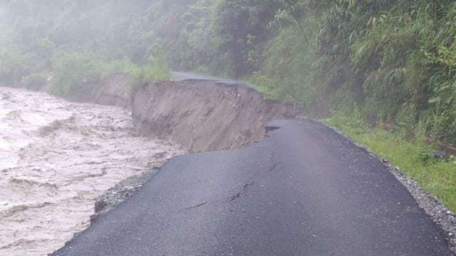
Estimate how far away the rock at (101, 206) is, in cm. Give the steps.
Opposite edges: (98, 199), (98, 212)
Physical size ≈ 20.6 cm
Size in the image = 212 - 199 = 13 px
Focal length ≈ 500 px
Depth = focal length * physical size / size in the image = 500 * 20.6 / 13 = 792.3 cm
